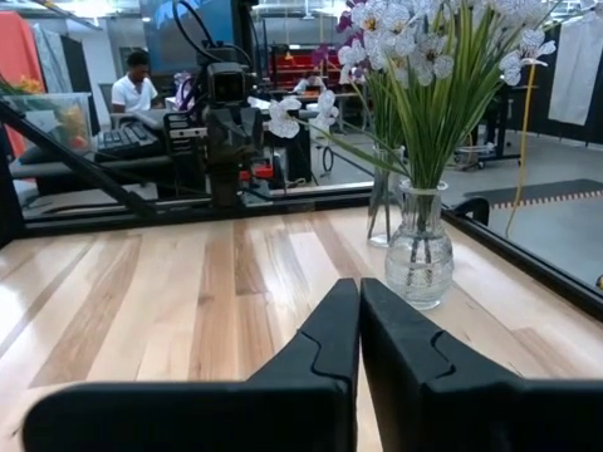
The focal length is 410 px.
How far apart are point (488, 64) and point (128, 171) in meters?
0.885

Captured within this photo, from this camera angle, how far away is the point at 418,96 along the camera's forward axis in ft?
1.135

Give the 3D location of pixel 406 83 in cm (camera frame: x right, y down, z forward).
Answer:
(8.8, -11.9, 33.8)

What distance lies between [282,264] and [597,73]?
6082mm

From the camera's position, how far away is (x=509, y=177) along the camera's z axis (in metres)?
4.215

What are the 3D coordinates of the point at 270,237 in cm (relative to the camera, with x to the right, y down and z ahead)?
(-4.8, 1.9, 66.0)

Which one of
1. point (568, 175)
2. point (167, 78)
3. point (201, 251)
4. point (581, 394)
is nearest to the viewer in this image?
point (581, 394)

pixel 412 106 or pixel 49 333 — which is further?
pixel 49 333

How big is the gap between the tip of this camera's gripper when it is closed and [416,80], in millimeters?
280

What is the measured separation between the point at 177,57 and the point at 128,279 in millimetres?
993

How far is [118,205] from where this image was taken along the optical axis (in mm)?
814

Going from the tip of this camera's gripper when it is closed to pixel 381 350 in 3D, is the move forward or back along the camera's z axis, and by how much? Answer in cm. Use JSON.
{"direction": "back", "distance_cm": 2.9}

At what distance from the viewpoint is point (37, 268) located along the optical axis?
0.593 meters

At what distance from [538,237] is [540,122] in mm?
3808

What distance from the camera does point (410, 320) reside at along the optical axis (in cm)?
7.8

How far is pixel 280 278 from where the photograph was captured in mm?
529

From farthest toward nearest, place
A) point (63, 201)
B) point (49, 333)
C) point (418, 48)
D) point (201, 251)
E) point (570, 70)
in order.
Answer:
point (570, 70) → point (63, 201) → point (201, 251) → point (49, 333) → point (418, 48)

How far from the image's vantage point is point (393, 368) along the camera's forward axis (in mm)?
71

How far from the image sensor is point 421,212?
1.360 ft

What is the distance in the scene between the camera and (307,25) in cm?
467.8

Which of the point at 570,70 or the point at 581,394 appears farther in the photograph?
the point at 570,70

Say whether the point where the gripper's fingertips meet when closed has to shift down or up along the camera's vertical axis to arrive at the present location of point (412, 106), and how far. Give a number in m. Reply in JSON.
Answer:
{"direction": "up", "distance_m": 0.124}

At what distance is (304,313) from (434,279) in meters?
0.142

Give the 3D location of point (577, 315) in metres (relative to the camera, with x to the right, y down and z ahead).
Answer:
(0.288, 0.094, 0.410)

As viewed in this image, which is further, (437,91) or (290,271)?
(290,271)

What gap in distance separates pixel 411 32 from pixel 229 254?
0.406 m

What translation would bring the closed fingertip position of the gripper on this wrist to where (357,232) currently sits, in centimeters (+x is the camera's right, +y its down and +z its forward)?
(7.6, -0.8, 55.8)
